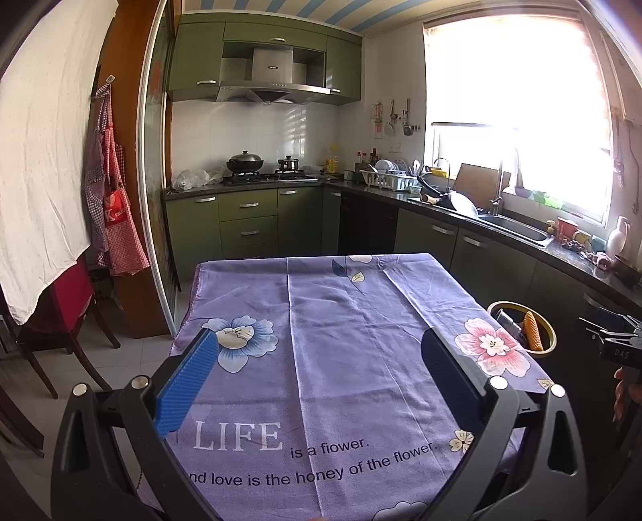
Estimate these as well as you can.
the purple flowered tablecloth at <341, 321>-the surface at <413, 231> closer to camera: the purple flowered tablecloth at <341, 321>
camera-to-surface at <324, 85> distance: 179.4 centimetres
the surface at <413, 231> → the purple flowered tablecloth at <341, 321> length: 95.6 centimetres
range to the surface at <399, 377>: 30.7 centimetres
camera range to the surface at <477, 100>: 115.3 centimetres
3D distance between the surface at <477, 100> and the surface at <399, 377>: 181.2 centimetres
